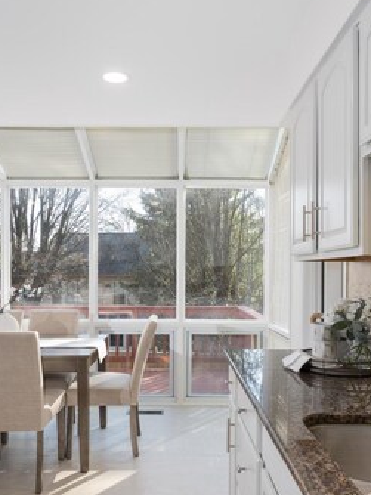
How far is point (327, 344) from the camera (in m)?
1.945
